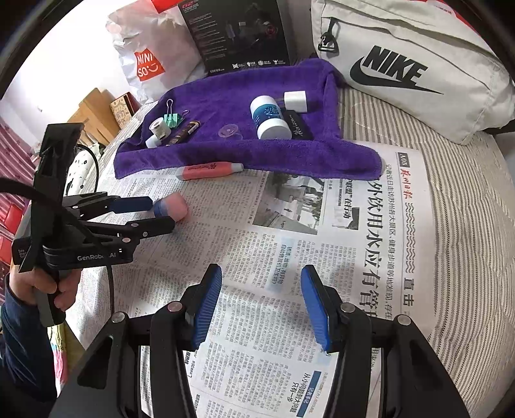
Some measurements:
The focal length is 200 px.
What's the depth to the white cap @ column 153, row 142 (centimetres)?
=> 26.8 cm
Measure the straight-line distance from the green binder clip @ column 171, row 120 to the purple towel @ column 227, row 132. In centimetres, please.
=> 14.7 cm
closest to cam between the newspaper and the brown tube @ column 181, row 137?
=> the newspaper
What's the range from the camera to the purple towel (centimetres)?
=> 22.6 cm
